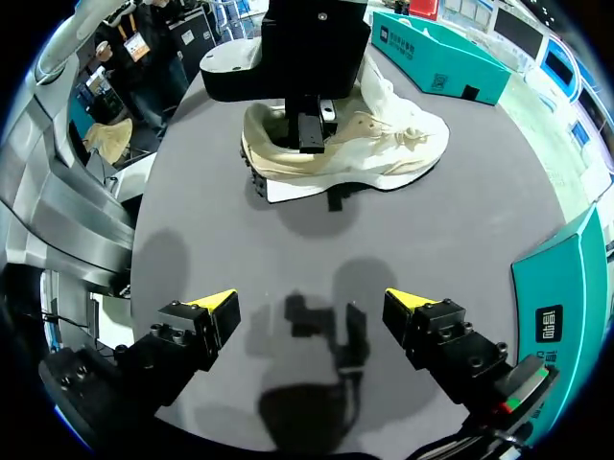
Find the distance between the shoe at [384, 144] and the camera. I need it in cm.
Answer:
Roughly 20.7 centimetres
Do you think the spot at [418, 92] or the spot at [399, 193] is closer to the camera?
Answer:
The spot at [399, 193]
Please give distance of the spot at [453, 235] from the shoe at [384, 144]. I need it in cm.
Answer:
Roughly 15.4 centimetres
